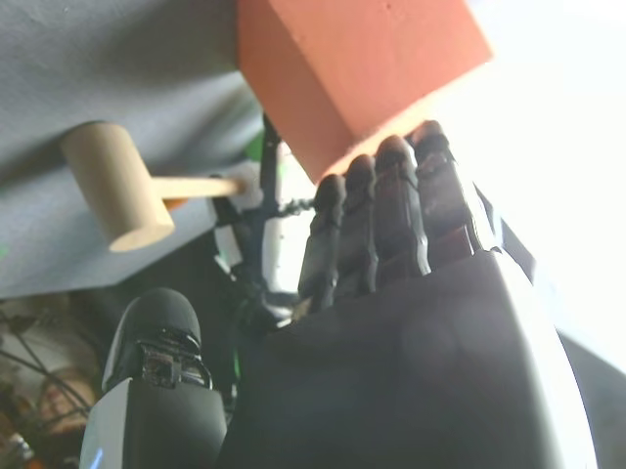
Question: distance from camera to the surface at (335, 89) (centimeters)?
Answer: about 15 cm

Question: Quick sanity check: the surface at (331, 27) more than 7.6 cm out from the camera?
Answer: yes

Question: I need to know: is the surface at (306, 30) over 9 cm from the camera?
Answer: yes

Question: Depth reading at the surface at (319, 66) (centimeters)?
Answer: about 15 cm

Question: What's the camera depth reading for the surface at (403, 86) (centimeters)?
Answer: about 16 cm

